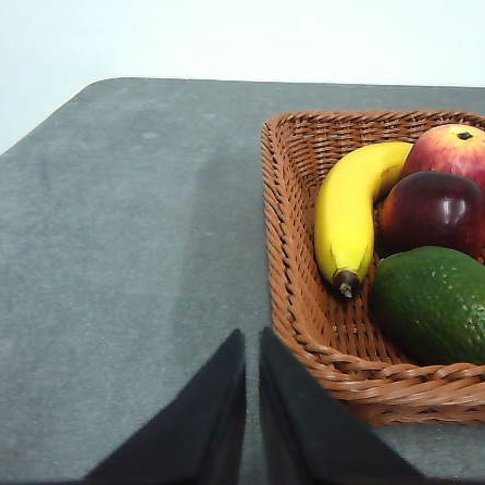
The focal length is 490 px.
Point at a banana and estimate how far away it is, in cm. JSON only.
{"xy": [348, 213], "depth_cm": 30.9}
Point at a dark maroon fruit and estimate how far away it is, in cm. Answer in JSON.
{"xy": [432, 211], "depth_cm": 29.0}
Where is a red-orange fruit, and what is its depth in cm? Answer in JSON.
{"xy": [457, 153], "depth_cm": 32.9}
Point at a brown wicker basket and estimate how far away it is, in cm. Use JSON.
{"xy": [280, 246], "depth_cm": 25.8}
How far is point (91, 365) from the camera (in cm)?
26.8
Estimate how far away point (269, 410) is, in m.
0.102
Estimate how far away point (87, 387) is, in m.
0.256
